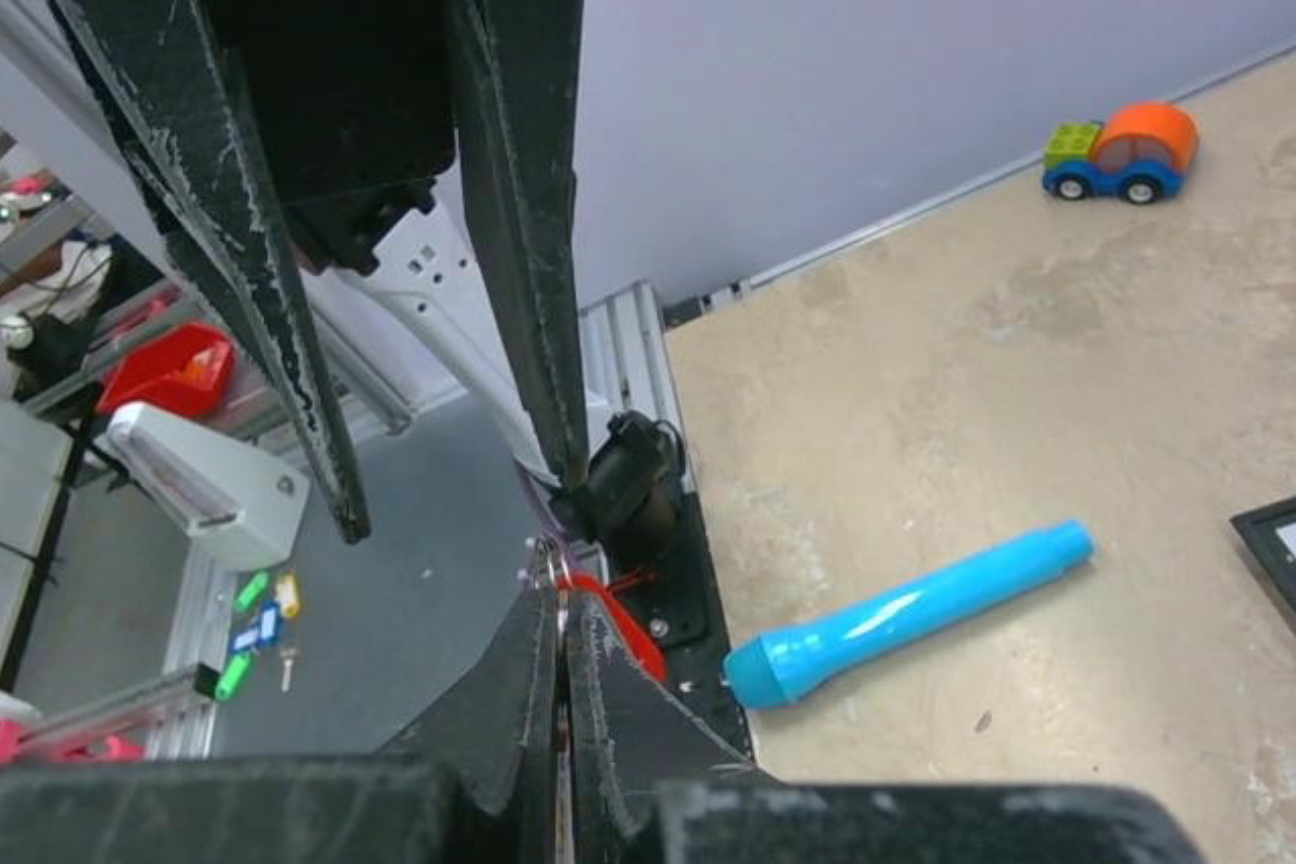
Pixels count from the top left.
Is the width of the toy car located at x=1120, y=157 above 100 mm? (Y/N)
N

